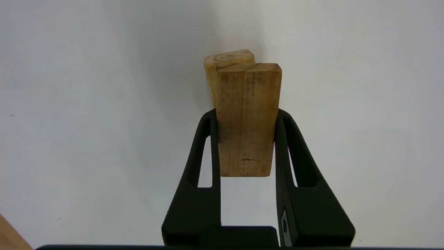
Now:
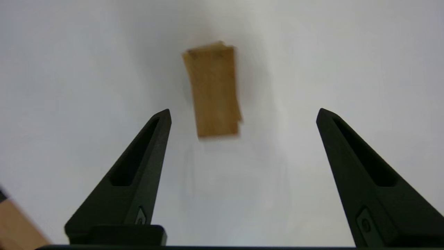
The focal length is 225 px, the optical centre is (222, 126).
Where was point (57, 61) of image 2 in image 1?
[50, 54]
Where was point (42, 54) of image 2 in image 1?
[33, 45]
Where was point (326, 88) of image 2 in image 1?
[350, 106]
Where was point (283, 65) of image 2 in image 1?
[307, 79]
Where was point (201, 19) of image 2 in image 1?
[222, 20]
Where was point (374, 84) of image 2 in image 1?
[400, 106]
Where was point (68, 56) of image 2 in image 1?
[64, 49]
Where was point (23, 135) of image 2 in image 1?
[6, 135]
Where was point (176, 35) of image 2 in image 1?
[192, 36]
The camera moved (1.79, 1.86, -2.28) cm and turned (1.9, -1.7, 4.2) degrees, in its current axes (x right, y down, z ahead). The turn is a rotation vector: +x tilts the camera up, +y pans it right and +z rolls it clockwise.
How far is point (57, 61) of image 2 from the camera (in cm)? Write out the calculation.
Match in image 1: (50, 54)
Lens distortion: small
With the camera's turn undone = (50, 54) rotated by (-1.9, 1.7, -4.2) degrees = (57, 76)
Shift in y = 76 - 61 = 15 px
Pixels from centre = 76 - 126 = -50 px
Depth = (focal length · move down - pixels from centre · move ahead) / shift = (225 · 1.86 - (-50) · (-2.28)) / 15 = (418.5 - 114) / 15 = 304.5 / 15 = 20.3 cm
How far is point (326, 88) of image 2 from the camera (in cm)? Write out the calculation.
Match in image 1: (350, 106)
Lens distortion: small
With the camera's turn undone = (350, 106) rotated by (-1.9, 1.7, -4.2) degrees = (357, 104)
Shift in x = 357 - 326 = 31 px
Pixels from centre = 357 - 222 = 135 px
Depth = (focal length · move right - pixels from centre · move ahead) / shift = (225 · 1.79 - 135 · (-2.28)) / 31 = (402.75 - (-307.8)) / 31 = 710.55 / 31 = 22.9 cm
